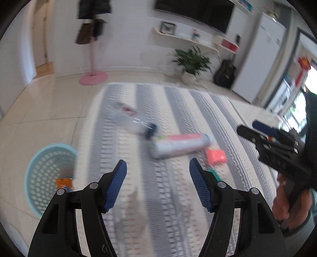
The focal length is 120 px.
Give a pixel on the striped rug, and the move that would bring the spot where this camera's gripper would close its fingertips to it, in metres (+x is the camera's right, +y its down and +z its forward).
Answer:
(178, 102), offset (0.076, -0.141, 0.326)

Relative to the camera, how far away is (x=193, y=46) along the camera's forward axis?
1345 mm

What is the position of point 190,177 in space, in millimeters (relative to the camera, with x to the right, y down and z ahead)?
(75, 108, 267)

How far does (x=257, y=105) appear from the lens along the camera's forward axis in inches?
67.80

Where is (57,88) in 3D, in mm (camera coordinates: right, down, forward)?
(-1192, -504, 1015)

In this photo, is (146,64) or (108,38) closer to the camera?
(108,38)

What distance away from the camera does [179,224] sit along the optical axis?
0.19 m

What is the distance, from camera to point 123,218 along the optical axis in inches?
7.08

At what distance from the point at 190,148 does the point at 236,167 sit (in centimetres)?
18.1

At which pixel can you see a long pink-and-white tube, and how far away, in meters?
(180,145), 0.270 meters

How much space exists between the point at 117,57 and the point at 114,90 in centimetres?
122.8

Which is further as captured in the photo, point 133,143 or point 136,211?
point 133,143

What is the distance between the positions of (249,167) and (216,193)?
1.224 feet

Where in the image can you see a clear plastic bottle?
(130, 120)

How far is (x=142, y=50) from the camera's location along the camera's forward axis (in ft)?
4.30

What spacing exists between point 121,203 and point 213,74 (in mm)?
2137

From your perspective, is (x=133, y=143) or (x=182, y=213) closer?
(x=182, y=213)

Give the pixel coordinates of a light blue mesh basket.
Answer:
(42, 173)

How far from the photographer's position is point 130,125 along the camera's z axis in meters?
0.30

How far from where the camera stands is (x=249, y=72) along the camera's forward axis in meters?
1.40

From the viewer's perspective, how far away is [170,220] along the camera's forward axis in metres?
0.19
